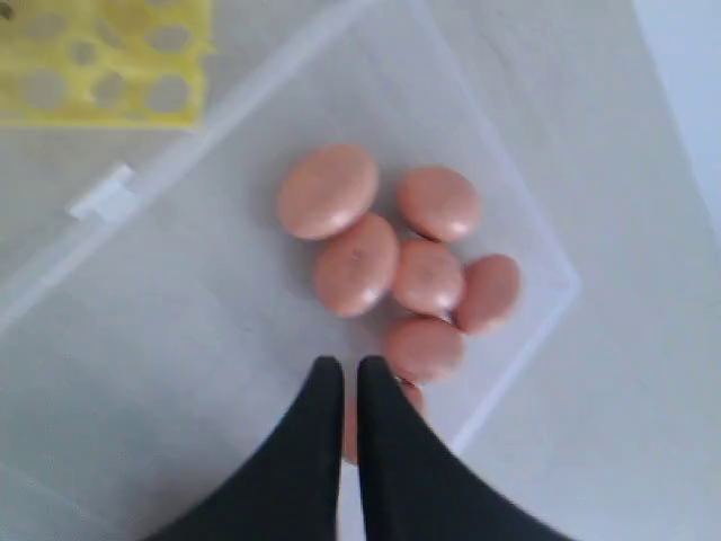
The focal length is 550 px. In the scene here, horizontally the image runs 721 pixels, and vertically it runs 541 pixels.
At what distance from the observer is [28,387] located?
9.84 inches

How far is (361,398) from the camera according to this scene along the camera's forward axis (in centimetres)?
10.1

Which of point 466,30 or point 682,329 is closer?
point 466,30

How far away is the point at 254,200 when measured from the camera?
29.5 centimetres

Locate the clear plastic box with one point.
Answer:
[202,338]

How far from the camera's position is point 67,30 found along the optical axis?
220 mm

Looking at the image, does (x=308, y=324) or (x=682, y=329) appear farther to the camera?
(x=682, y=329)

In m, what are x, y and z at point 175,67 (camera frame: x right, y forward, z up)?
(-0.083, 0.253, 0.082)

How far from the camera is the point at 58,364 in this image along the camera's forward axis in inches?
10.04

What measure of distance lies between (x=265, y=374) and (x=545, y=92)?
0.276 m

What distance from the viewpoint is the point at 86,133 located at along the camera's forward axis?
0.819 ft

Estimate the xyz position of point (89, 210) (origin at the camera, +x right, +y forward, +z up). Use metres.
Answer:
(-0.122, 0.254, 0.017)

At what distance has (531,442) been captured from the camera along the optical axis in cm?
44.0

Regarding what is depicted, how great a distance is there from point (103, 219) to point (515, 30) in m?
0.288

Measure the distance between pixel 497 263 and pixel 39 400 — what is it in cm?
26.0

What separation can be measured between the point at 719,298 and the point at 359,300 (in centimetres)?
46.1

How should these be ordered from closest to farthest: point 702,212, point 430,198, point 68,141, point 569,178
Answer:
1. point 68,141
2. point 430,198
3. point 569,178
4. point 702,212

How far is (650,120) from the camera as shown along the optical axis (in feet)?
1.547
